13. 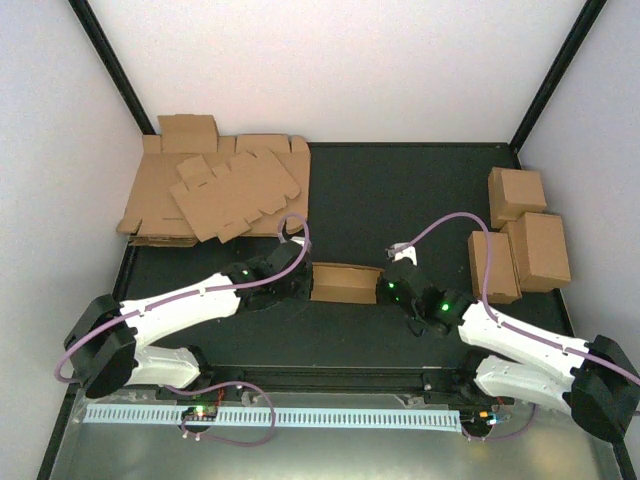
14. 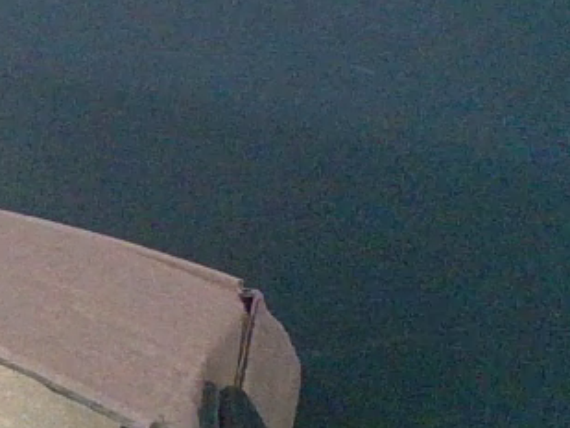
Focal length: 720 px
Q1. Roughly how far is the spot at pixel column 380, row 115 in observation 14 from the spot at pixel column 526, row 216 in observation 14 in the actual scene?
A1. 0.05 meters

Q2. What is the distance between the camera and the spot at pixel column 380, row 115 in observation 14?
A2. 0.22 meters

